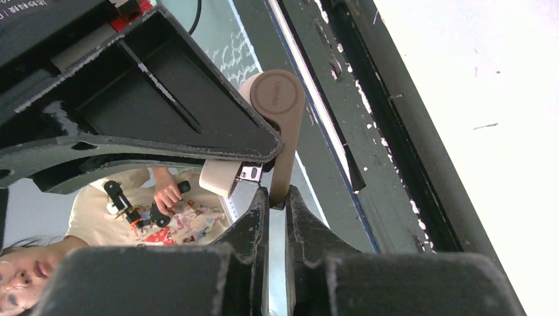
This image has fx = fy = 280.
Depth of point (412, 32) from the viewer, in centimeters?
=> About 16.9 centimeters from the camera.
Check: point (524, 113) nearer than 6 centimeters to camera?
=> No.
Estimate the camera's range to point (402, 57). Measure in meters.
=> I'd say 0.179 meters.
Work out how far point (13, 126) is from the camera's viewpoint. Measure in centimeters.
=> 10.4 centimeters or so.
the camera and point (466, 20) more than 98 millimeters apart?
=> Yes.
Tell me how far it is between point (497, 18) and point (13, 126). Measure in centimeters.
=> It comes to 21.0 centimeters.
